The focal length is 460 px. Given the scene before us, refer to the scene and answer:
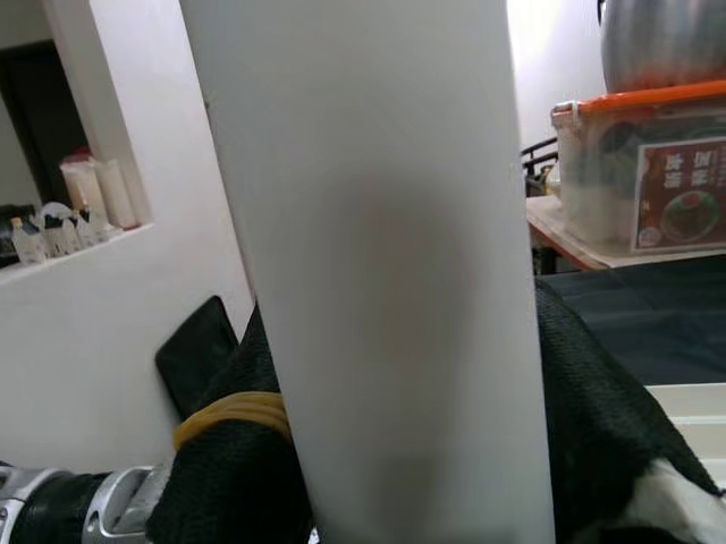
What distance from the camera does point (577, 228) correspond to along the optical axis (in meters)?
1.009

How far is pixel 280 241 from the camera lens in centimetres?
6.5

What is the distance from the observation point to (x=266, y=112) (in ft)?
0.203

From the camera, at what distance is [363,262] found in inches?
2.49

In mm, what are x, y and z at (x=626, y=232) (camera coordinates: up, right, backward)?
(61, 491, -857)

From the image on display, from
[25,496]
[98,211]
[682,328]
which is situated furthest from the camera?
[98,211]

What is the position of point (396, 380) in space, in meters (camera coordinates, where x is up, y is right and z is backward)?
(-0.015, 0.004, -0.060)

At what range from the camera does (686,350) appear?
1.716ft

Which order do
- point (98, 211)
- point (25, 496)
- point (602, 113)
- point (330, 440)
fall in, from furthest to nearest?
point (98, 211), point (602, 113), point (25, 496), point (330, 440)

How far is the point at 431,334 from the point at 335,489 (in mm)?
24

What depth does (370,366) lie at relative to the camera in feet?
0.200

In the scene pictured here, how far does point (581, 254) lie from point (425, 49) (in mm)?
974

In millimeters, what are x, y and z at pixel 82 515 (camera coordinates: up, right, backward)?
(-141, -159, -255)

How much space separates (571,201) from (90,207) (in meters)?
1.145

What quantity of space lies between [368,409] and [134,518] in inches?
10.39

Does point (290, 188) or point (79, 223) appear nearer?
point (290, 188)

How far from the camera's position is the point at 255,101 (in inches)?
2.45

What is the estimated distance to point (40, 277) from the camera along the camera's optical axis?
32.23 inches

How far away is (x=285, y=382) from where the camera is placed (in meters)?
0.061

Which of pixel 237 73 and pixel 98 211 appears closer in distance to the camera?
pixel 237 73

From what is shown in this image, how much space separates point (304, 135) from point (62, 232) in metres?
1.079

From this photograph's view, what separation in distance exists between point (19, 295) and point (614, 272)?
40.16 inches

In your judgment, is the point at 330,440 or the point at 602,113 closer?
the point at 330,440
